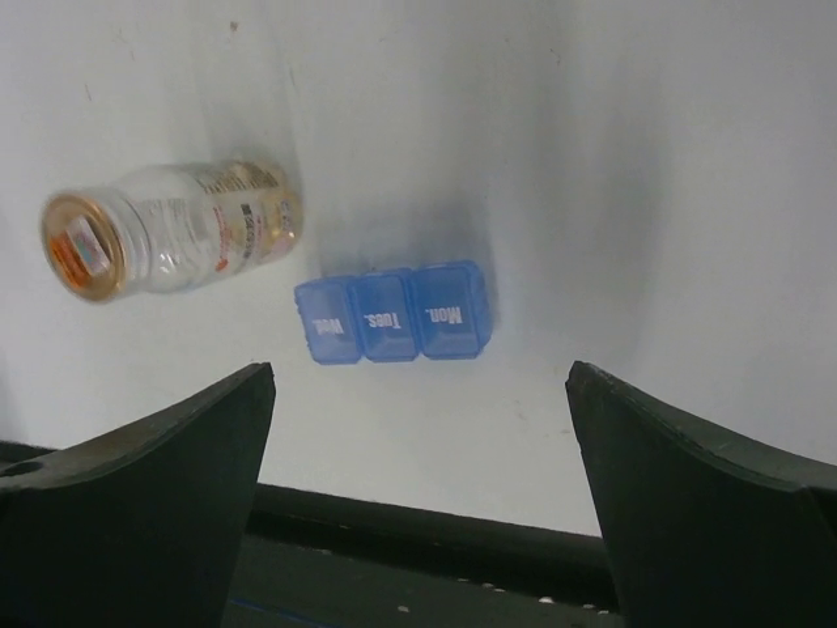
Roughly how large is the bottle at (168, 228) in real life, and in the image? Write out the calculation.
True span: about 10.2 cm
Endpoints: (43, 245), (301, 211)
Span in pixels = sqrt((301 - 43)^2 + (245 - 211)^2) = 260 px
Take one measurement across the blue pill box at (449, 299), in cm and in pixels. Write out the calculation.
True span: about 3.9 cm
Endpoints: (443, 265), (460, 358)
Span in pixels = sqrt((460 - 443)^2 + (358 - 265)^2) = 95 px
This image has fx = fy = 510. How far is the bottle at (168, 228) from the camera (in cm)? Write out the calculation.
Depth = focal length * true span / span in pixels = 510 * 10.2 / 260 = 20.0 cm
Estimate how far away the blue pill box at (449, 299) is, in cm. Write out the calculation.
Depth = focal length * true span / span in pixels = 510 * 3.9 / 95 = 20.9 cm
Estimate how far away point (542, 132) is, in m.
0.193
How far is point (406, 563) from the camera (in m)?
0.295
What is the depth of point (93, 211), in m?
0.165
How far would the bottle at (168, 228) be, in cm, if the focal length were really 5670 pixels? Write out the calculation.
Depth = focal length * true span / span in pixels = 5670 * 10.2 / 260 = 222.4 cm
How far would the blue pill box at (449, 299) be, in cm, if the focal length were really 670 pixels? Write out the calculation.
Depth = focal length * true span / span in pixels = 670 * 3.9 / 95 = 27.5 cm
